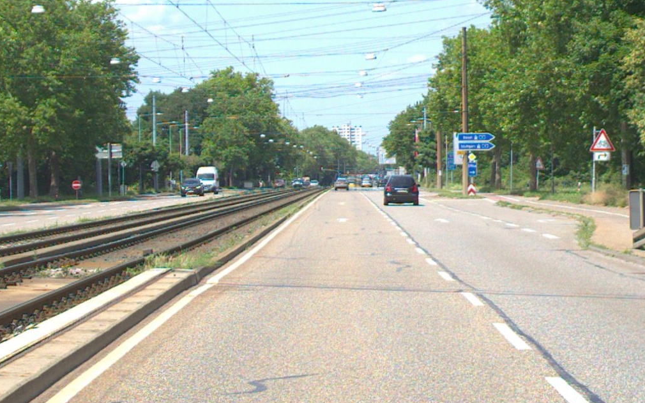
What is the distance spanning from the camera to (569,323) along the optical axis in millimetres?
20747

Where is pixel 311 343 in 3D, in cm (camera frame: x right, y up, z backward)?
(-10, -118, -1835)

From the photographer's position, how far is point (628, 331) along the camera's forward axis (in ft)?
65.1

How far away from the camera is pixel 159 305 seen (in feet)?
71.0

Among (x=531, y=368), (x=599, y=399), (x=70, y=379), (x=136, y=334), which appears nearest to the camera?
(x=599, y=399)

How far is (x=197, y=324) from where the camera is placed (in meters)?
20.2

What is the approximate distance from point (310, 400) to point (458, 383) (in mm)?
1549

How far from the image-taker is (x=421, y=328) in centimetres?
1994

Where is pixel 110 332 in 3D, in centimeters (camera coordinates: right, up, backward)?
(-170, -104, -1758)

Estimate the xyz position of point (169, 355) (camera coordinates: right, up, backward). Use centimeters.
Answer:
(-118, -119, -1698)

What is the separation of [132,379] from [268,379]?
37.0 inches

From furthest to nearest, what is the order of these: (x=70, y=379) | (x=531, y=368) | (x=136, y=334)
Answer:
(x=136, y=334), (x=531, y=368), (x=70, y=379)

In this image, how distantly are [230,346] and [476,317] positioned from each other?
4.23 metres

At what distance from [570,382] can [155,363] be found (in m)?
3.23

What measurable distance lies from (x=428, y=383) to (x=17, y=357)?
2900mm

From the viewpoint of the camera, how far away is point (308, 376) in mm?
15367

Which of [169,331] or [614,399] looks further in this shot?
[169,331]

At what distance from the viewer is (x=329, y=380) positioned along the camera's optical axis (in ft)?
49.8

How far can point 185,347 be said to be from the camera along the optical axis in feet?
58.2

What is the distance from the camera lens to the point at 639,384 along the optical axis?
15.1 meters

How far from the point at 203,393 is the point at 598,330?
644cm
